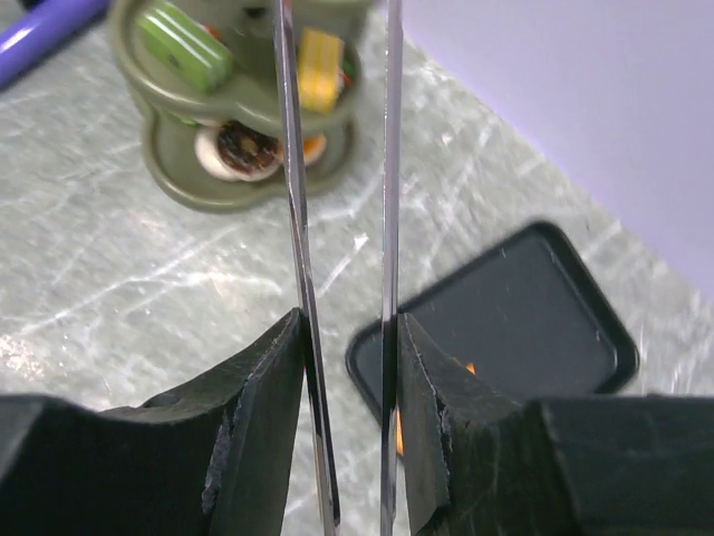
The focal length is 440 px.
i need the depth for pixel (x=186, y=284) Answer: 46.8 cm
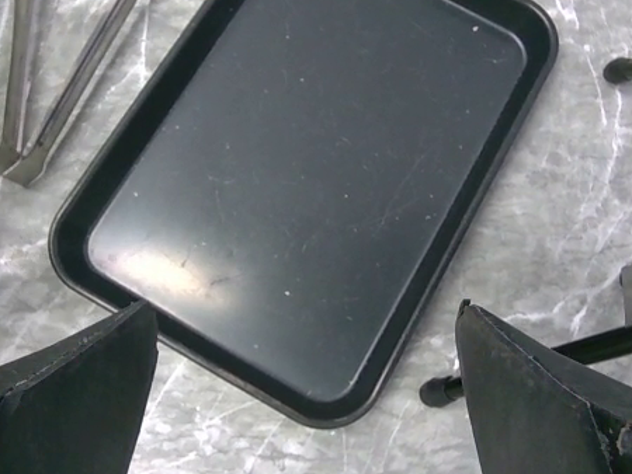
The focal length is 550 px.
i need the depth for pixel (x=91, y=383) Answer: 10.9 cm
